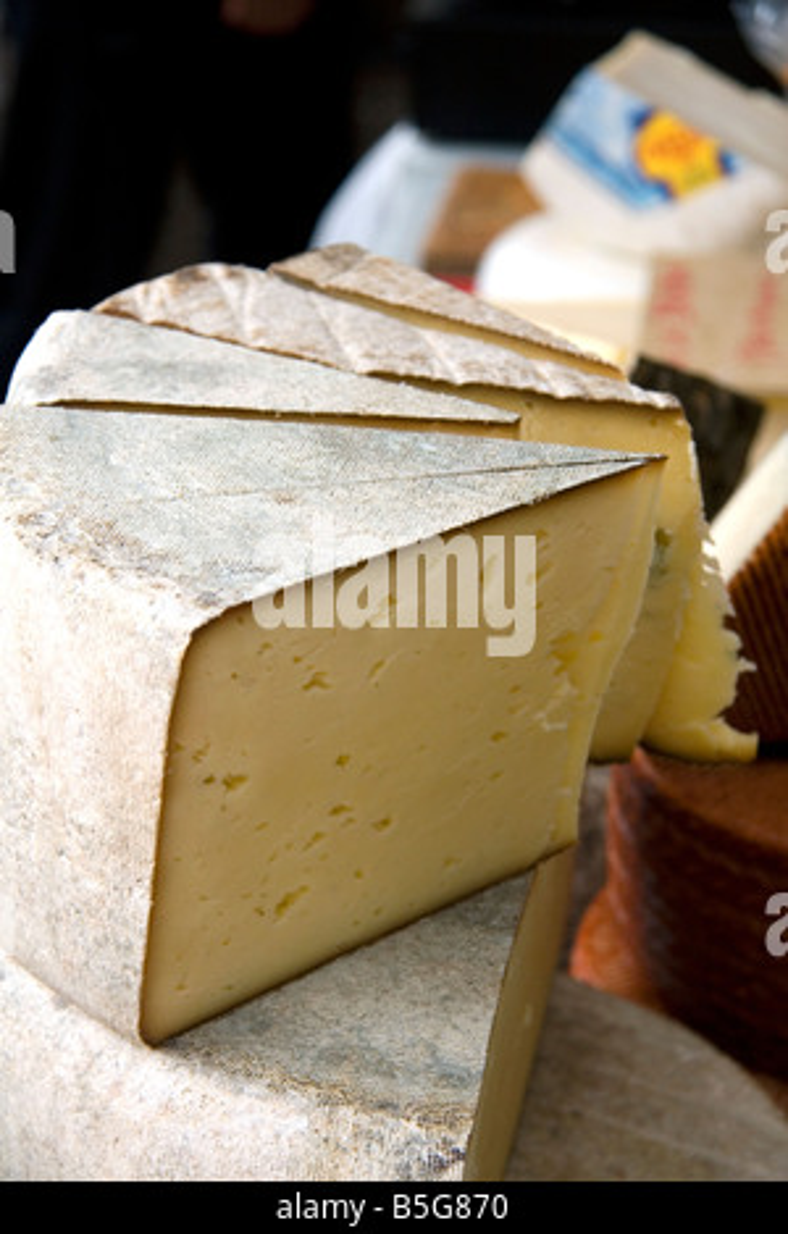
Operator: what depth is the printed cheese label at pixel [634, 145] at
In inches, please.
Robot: roughly 39.5 in
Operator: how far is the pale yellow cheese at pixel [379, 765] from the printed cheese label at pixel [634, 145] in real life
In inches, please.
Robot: roughly 21.7 in
